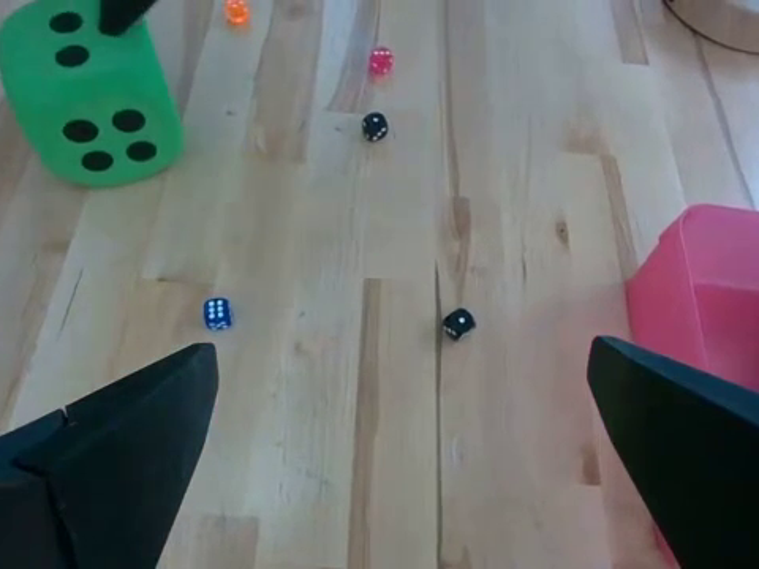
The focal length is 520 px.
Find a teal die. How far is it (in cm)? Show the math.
Location: (87, 92)
Edge pixels: (16, 116), (158, 64)
Span in pixels = sqrt((158 - 16)^2 + (116 - 64)^2) = 151 px
Real span ≈ 7.7 cm
Distance = focal length * real span / span in pixels = 520 * 7.7 / 151 = 26.5 cm
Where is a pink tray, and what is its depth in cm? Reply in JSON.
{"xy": [751, 286], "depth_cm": 32.3}
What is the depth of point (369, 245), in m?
0.32
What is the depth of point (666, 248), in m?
0.28
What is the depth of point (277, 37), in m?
0.40
